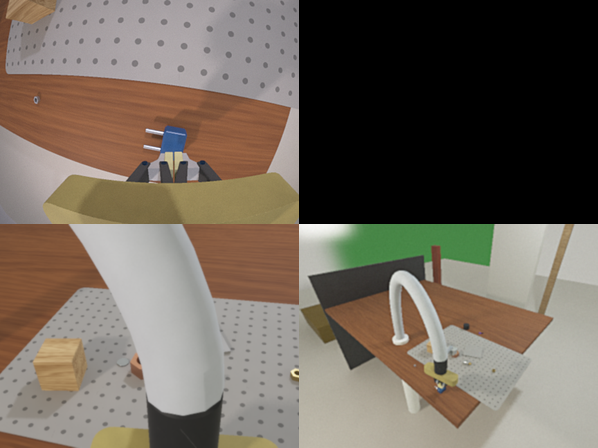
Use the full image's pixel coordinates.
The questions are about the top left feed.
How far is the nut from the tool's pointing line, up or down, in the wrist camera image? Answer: Up: 2 inches.
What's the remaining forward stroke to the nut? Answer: 1 inch.
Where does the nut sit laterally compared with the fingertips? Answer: Left: 8 inches.
